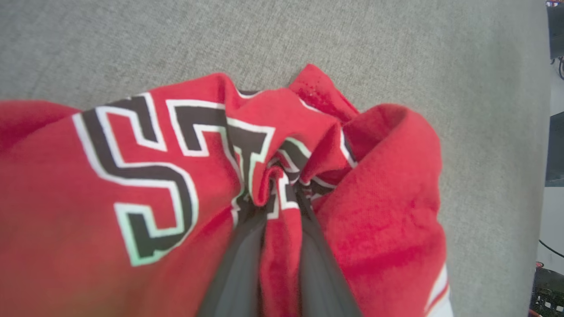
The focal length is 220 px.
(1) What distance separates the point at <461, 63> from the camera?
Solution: ~16.1 cm.
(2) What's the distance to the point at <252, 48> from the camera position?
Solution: ~11.7 cm.
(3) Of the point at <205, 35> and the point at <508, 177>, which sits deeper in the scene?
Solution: The point at <508, 177>.
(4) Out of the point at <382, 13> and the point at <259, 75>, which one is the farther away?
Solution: The point at <382, 13>.
